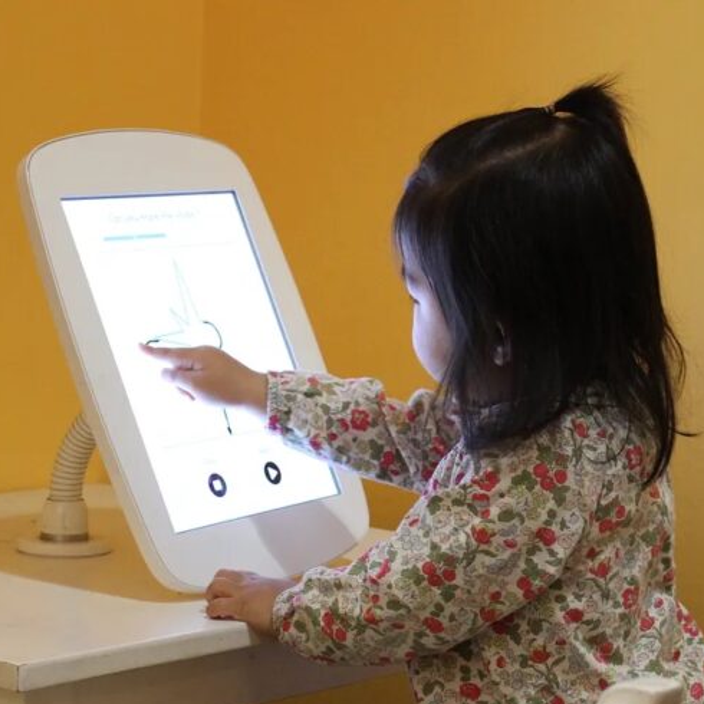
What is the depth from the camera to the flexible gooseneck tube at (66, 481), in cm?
154.9
